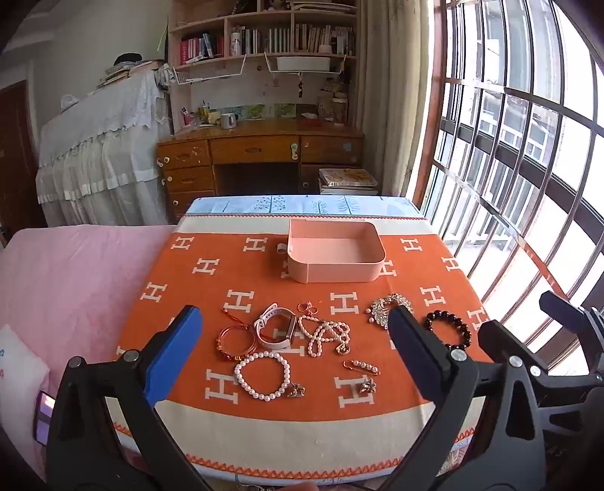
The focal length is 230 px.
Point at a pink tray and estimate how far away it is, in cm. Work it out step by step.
Position in the image: (325, 251)
Opposite edges: (287, 251), (384, 251)
Size in pixels = 384 - 287 = 97 px
Actual size ≈ 18.9 cm
Distance = focal length × actual size / size in pixels = 230 × 18.9 / 97 = 44.8 cm
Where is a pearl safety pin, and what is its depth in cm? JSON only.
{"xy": [357, 365], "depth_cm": 27.2}
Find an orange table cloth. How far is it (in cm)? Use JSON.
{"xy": [336, 433], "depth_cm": 19.9}
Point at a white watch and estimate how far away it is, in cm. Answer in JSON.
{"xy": [273, 311], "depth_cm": 33.7}
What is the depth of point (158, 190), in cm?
130.3
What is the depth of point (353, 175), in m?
1.054
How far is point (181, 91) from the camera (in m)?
1.225
